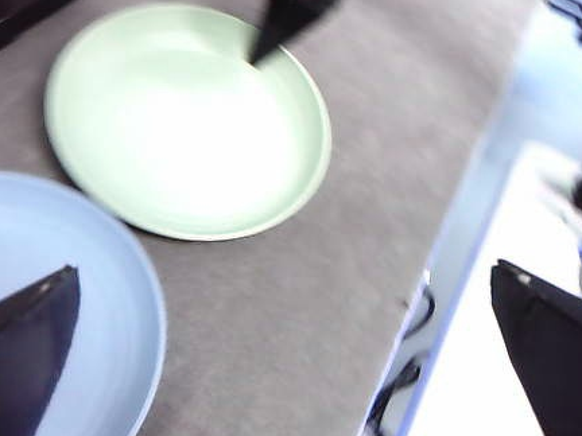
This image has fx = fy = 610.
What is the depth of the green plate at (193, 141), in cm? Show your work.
Actual size ~ 21.0 cm
Opposite edges: (72, 41), (303, 204)
Size in the image = sqrt((303 - 72)**2 + (204 - 41)**2) = 283 px
Distance from the camera = focal length * actual size / size in the image = 610 * 21.0 / 283 = 45.3 cm
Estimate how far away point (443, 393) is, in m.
0.401
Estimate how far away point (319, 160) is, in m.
0.480
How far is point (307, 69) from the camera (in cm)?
55.0
